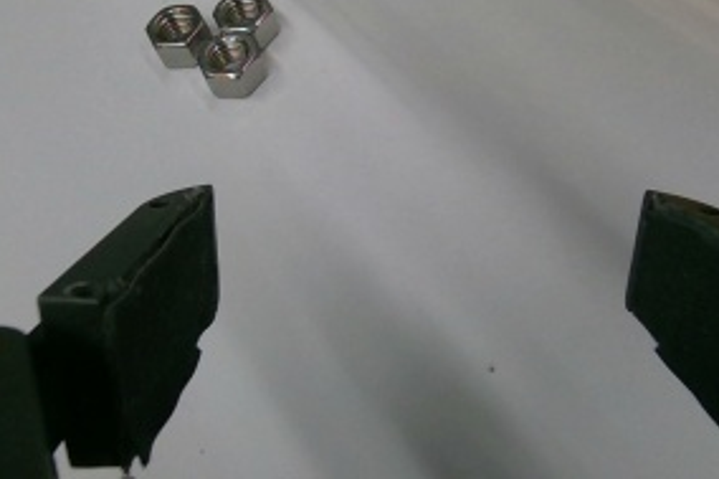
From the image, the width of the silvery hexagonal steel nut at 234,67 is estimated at 21mm.
